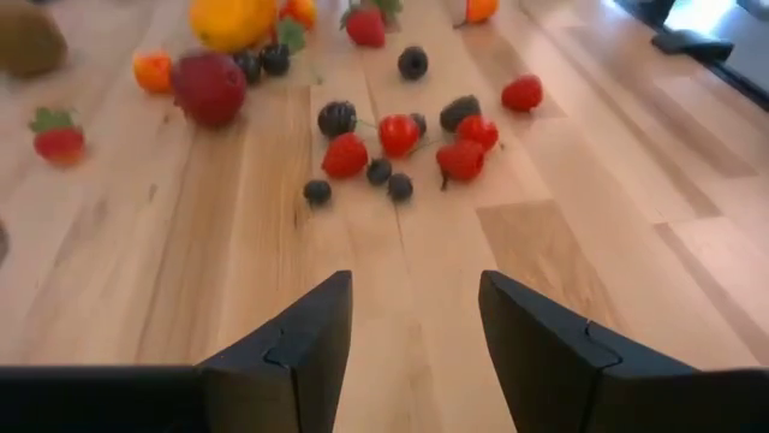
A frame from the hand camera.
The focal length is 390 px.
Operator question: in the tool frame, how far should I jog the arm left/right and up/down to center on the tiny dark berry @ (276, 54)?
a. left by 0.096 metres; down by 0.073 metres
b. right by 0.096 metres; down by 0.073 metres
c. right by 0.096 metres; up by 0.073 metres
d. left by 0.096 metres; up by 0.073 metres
d
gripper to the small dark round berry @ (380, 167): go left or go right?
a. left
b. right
a
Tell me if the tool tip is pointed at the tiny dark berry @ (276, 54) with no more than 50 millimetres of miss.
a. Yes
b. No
b
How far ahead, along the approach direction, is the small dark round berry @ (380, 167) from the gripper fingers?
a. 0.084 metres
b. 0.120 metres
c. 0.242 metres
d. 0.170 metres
b
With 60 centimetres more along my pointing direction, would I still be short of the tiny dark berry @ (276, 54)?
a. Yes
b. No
b
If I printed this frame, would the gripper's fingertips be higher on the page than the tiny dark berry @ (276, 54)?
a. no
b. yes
a
